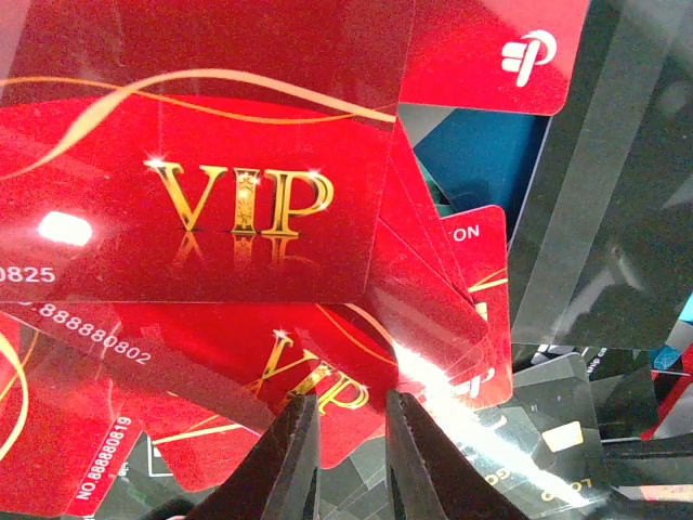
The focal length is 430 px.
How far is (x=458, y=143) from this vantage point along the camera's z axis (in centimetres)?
8.4

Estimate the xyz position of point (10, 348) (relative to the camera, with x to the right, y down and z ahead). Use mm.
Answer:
(-62, 15, 76)

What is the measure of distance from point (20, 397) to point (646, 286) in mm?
143

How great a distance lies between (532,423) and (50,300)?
0.120m

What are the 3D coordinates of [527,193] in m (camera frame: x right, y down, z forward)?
(0.037, -0.015, 0.088)

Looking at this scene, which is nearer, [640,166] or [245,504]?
[245,504]

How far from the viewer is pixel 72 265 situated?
67mm

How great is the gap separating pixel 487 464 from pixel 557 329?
0.151ft

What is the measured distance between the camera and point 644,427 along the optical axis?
0.146 meters

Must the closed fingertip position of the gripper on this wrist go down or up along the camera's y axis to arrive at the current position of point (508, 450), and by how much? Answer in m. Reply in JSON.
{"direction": "down", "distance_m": 0.019}

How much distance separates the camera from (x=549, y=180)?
3.44 inches

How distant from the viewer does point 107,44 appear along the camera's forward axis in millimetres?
57

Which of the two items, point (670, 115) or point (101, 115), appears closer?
point (101, 115)

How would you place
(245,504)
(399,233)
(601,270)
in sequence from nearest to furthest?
(245,504)
(399,233)
(601,270)

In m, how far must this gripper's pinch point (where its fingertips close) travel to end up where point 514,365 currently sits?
0.046

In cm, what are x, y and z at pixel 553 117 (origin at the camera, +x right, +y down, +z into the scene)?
(4.0, -2.9, 8.3)

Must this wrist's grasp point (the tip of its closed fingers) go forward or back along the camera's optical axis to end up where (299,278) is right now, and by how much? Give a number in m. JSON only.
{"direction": "back", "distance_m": 0.018}

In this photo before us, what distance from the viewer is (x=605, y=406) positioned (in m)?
0.133

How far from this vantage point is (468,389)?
0.104m

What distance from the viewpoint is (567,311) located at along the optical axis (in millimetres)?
103

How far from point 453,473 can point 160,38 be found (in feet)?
0.241

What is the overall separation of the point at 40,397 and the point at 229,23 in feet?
0.254

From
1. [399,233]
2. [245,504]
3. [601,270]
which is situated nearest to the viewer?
[245,504]

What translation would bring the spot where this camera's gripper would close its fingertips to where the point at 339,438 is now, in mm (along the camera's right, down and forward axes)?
(-3, 7, 7)

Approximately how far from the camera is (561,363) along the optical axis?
115 millimetres

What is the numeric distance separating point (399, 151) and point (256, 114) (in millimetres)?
25

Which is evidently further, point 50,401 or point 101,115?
point 50,401
